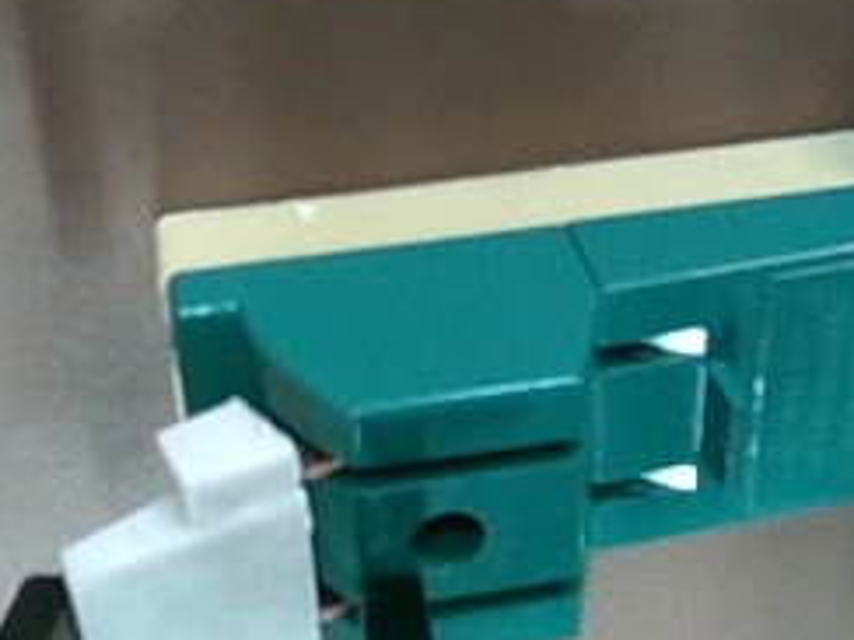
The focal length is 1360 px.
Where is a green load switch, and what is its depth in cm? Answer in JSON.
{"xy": [547, 365], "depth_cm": 15.0}
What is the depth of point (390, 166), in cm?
18.5
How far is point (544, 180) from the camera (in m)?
0.18
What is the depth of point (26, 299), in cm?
18.6
